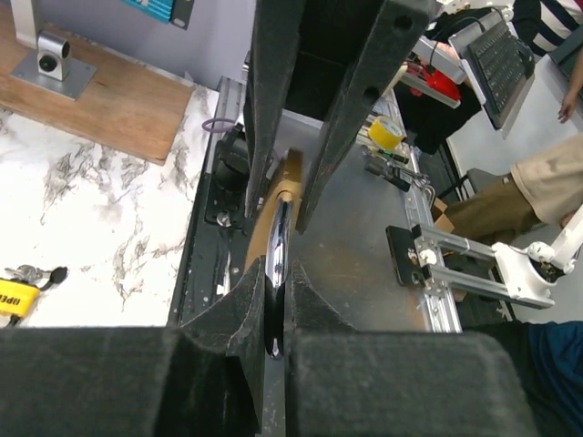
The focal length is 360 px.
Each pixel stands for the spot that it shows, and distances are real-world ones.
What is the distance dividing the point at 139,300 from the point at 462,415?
53.4 cm

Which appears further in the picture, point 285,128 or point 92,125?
point 285,128

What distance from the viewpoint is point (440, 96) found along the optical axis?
1.348m

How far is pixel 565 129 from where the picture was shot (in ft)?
6.754

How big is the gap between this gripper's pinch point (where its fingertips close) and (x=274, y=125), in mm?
72

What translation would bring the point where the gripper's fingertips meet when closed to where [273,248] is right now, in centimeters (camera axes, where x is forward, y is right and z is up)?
(-0.1, -0.2, 0.8)

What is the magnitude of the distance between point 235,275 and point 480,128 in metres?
2.666

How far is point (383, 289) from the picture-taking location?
72.6cm

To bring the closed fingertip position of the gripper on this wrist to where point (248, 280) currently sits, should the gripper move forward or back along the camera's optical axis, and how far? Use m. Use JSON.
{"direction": "back", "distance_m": 0.033}

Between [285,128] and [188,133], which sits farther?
[285,128]

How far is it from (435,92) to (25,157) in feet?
4.265

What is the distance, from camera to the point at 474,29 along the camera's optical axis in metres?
0.627

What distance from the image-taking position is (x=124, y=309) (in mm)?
488

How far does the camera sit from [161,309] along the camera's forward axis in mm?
510

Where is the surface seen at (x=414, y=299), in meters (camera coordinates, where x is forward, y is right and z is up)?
(0.751, 0.253, -0.163)

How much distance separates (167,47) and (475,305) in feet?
6.767

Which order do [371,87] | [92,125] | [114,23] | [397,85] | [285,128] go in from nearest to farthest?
1. [371,87]
2. [92,125]
3. [114,23]
4. [285,128]
5. [397,85]

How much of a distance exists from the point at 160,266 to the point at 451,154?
2810 mm

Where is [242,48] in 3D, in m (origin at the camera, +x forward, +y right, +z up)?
(0.776, -0.112, 0.381)

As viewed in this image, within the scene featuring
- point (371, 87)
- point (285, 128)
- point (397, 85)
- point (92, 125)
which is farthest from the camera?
point (397, 85)

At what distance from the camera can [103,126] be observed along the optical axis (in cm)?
61.2

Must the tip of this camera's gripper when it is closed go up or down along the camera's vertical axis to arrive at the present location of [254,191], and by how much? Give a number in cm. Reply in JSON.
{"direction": "up", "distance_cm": 3.5}

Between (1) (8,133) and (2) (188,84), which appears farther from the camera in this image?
(2) (188,84)

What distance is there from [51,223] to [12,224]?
0.144ft

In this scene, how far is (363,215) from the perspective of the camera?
81.7 cm

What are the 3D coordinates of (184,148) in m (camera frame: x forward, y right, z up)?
(0.680, -0.209, 0.142)

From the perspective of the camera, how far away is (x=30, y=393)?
3.1 cm
